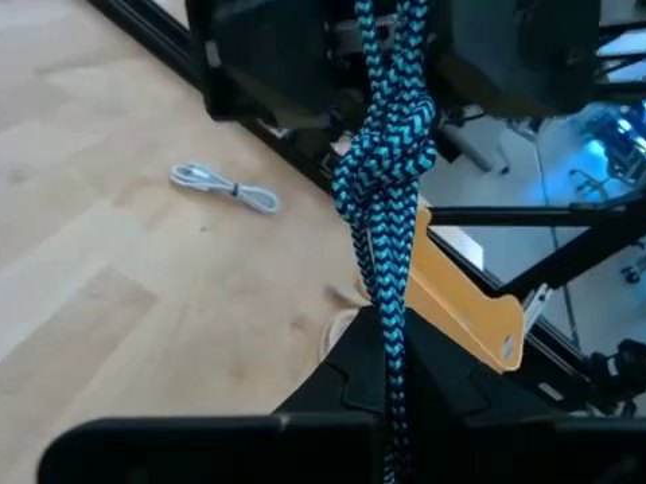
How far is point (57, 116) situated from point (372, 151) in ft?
1.402

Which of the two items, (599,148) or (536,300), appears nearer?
(536,300)

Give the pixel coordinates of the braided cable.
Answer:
[390, 356]

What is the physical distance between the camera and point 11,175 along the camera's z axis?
1.169 feet

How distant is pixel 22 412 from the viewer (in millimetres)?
270

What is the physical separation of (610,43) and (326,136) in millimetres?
452

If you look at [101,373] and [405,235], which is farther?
[101,373]

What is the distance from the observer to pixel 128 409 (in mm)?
303

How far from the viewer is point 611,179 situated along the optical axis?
3.863 m

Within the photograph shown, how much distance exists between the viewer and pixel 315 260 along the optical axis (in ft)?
1.649

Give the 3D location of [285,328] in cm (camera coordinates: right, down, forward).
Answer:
(-3.5, 8.4, 42.1)

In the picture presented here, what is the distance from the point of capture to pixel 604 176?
12.709 ft

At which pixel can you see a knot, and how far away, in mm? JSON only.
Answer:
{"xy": [388, 135], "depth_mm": 91}

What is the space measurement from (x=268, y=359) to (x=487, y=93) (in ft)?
1.061

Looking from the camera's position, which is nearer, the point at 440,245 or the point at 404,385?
the point at 404,385

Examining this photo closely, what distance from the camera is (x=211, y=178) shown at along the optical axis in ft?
1.522

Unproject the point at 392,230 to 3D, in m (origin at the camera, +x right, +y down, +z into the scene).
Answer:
(0.015, -0.002, 0.093)

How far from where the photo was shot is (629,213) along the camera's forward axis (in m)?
0.492

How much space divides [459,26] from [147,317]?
326 millimetres
